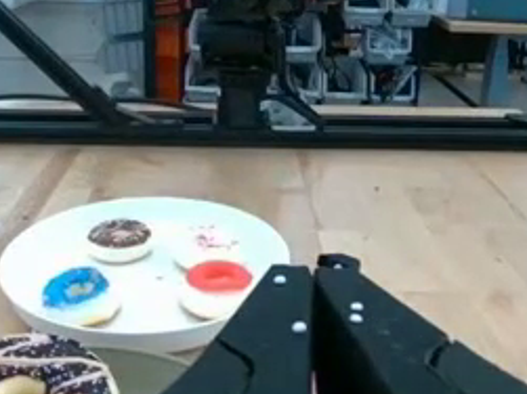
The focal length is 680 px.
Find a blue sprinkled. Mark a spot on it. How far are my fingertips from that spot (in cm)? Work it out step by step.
Where the fingertips would meet: at (306, 279), depth ≈ 10.9 cm
Blue sprinkled: at (78, 286), depth ≈ 42.4 cm
Ahead = object depth − fingertip depth = 42.4 − 10.9 = 31.5 cm
Right of the fingertips ≈ -11.1 cm
Down from the fingertips ≈ 5.8 cm
Total distance = √(ahead² + right² + down²) = √(31.5² + (-11.1)² + 5.8²) = 33.9 cm
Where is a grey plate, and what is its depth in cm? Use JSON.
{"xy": [148, 371], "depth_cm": 34.9}
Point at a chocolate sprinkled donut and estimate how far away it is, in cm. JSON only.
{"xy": [32, 380], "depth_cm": 31.5}
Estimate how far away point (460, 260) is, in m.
0.500
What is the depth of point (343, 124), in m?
0.790
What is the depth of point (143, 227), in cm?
50.5
